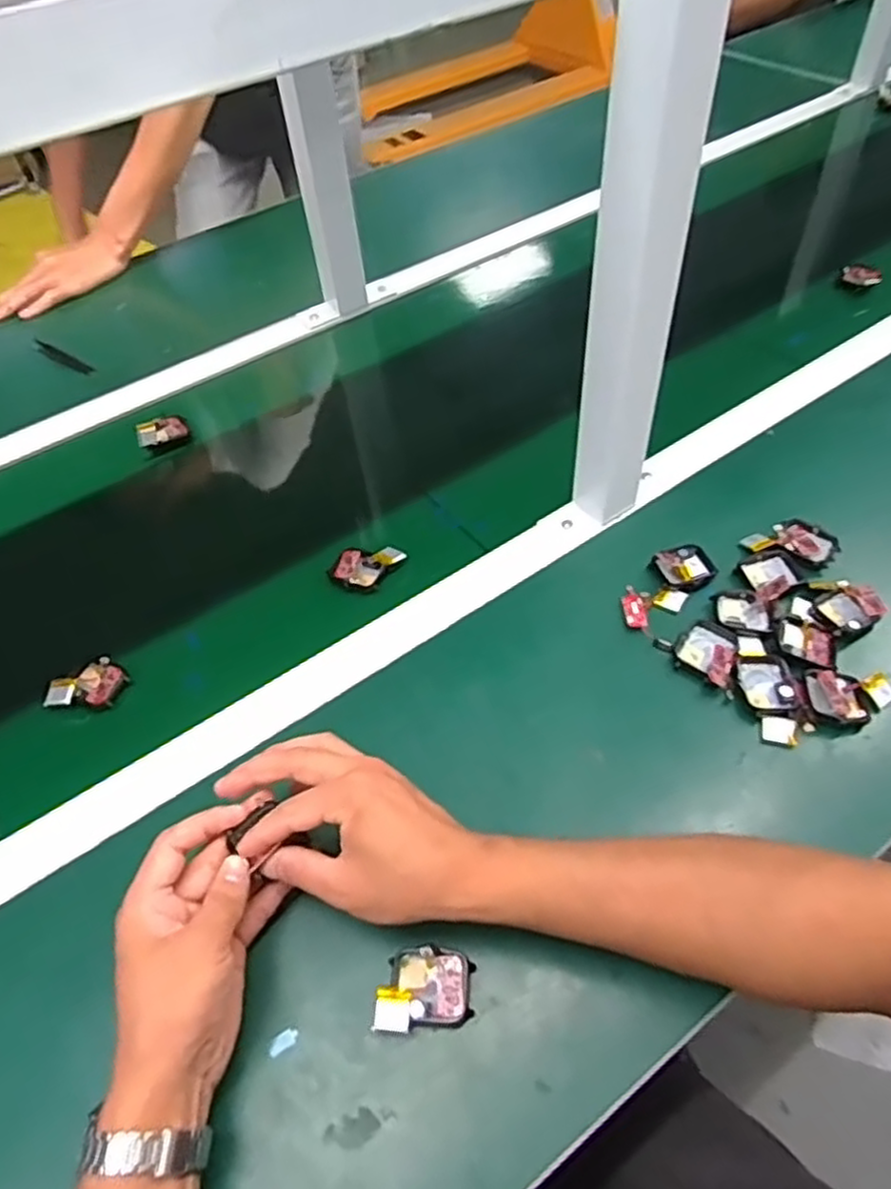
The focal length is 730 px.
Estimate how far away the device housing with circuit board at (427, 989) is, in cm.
40.7
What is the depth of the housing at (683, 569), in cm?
57.6
